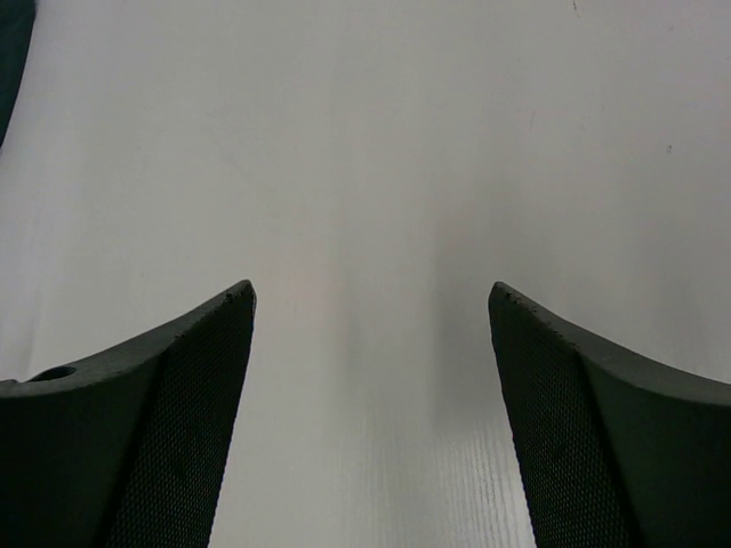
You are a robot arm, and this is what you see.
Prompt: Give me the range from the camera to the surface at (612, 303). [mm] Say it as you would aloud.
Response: two hundred fifty-six millimetres

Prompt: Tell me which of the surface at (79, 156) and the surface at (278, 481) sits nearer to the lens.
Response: the surface at (278, 481)

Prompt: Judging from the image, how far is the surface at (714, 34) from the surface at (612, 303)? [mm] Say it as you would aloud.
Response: one hundred eighty-four millimetres

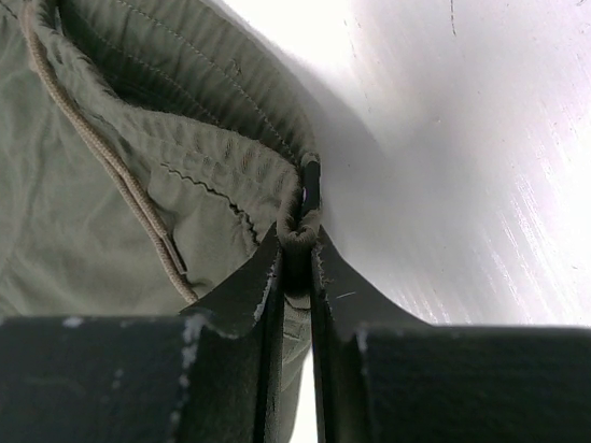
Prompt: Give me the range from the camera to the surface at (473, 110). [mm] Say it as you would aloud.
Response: one hundred fifty-one millimetres

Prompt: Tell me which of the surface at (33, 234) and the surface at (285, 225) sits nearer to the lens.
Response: the surface at (285, 225)

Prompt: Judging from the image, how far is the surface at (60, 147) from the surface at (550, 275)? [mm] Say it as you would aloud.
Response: two hundred sixty-nine millimetres

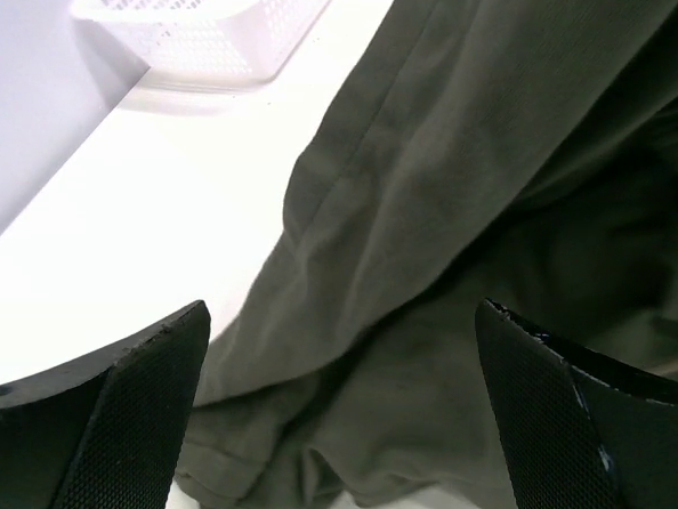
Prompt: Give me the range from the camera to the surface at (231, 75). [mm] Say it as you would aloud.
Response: five hundred thirty-two millimetres

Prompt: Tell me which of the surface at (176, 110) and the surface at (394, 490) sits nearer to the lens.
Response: the surface at (394, 490)

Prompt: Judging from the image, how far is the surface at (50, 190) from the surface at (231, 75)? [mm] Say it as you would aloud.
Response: two hundred forty-five millimetres

